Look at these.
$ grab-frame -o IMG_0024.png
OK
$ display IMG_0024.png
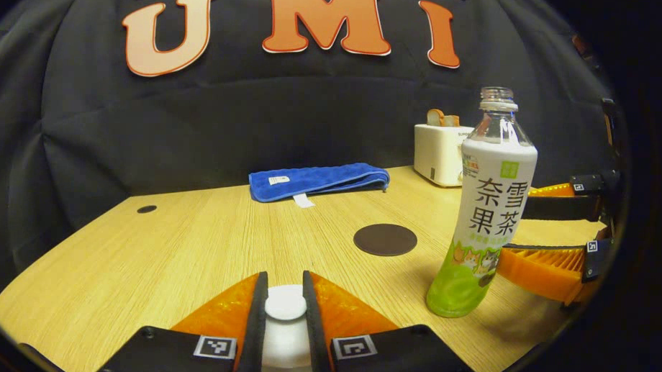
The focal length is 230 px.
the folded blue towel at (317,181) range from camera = 58.6 cm.
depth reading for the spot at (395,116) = 64.0 cm.
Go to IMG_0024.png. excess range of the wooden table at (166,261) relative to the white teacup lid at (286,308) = 16.1 cm.
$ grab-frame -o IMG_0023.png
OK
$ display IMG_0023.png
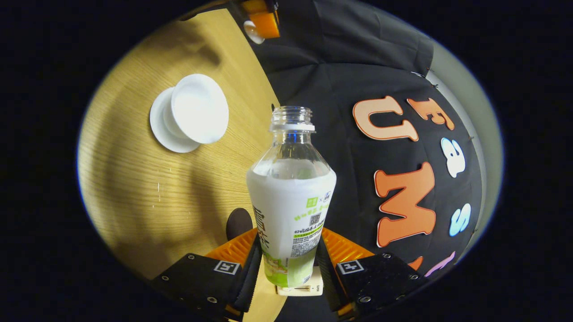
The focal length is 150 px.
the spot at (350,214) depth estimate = 48.2 cm.
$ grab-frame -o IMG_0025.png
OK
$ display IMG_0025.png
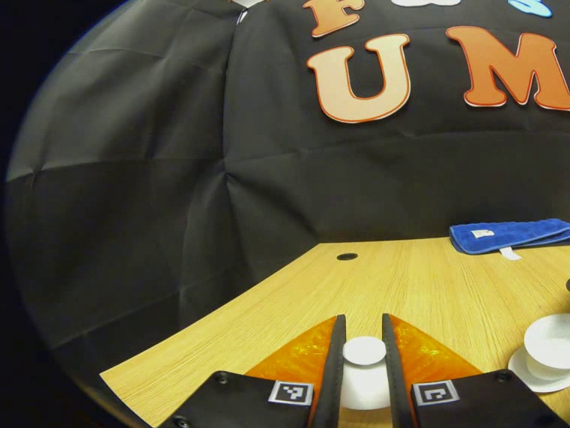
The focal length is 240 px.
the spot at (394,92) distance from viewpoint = 51.8 cm.
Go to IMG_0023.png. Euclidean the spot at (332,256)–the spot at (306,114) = 11.7 cm.
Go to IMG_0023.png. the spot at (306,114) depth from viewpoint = 8.8 cm.
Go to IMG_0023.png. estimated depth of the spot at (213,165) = 20.2 cm.
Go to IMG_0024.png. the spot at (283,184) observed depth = 57.9 cm.
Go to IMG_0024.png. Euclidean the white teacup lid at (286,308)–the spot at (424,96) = 71.2 cm.
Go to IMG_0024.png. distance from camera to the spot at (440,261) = 27.9 cm.
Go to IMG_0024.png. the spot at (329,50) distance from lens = 51.0 cm.
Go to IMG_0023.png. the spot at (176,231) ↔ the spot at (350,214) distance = 54.3 cm.
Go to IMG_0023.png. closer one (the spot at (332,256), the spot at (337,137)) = The spot at (332,256).
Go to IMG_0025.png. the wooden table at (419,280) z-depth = 38.0 cm.
